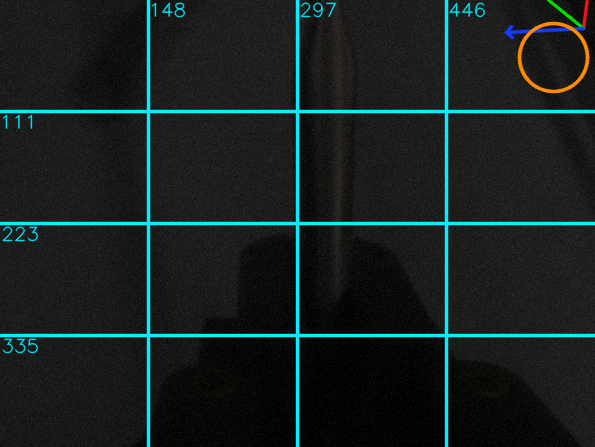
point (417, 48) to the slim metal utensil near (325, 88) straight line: 11.0 centimetres
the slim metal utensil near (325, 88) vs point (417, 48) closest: the slim metal utensil near (325, 88)
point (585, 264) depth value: 17.9 centimetres
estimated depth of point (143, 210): 14.2 centimetres
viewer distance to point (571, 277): 17.5 centimetres
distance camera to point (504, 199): 17.8 centimetres
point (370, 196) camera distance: 16.4 centimetres
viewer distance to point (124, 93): 15.0 centimetres
